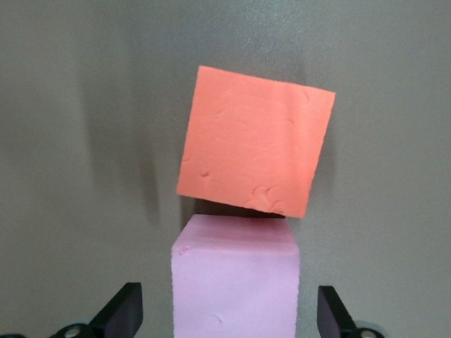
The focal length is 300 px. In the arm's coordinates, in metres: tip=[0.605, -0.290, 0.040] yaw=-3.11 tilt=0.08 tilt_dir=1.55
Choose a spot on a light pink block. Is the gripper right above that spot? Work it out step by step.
Light pink block: pixel (235, 265)
Where the gripper would land: (230, 300)
Gap right in the image ~ 0.004 m
Gap up in the image ~ 0.028 m
Image right, in the arm's axes = (cos(yaw), sin(yaw)) = (cos(-3.11), sin(-3.11)) = (-1.000, -0.032)
Image up, in the arm's axes = (-sin(yaw), cos(yaw)) = (0.032, -1.000)
Move = gap right * image right + gap up * image up = 0.004 * (-1.000, -0.032) + 0.028 * (0.032, -1.000) = (-0.003, -0.028) m
Target = tip + move = (0.605, -0.290) + (-0.003, -0.028) = (0.602, -0.318) m
Distance to move = sqrt((-0.003)**2 + (-0.028)**2) = 0.028 m
Lined up (within 0.02 m)? 0.028 >= 0.02, so no
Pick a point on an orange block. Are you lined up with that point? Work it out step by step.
Orange block: pixel (256, 132)
Where the gripper would land: (230, 300)
Gap right in the image ~ 0.015 m
Gap up in the image ~ 0.091 m
Image right, in the arm's axes = (cos(yaw), sin(yaw)) = (cos(-3.11), sin(-3.11)) = (-1.000, -0.032)
Image up, in the arm's axes = (-sin(yaw), cos(yaw)) = (0.032, -1.000)
Move = gap right * image right + gap up * image up = 0.015 * (-1.000, -0.032) + 0.091 * (0.032, -1.000) = (-0.012, -0.091) m
Target = tip + move = (0.605, -0.290) + (-0.012, -0.091) = (0.593, -0.381) m
Distance to move = sqrt((-0.012)**2 + (-0.091)**2) = 0.092 m
Lined up (within 0.02 m)? 0.092 >= 0.02, so no
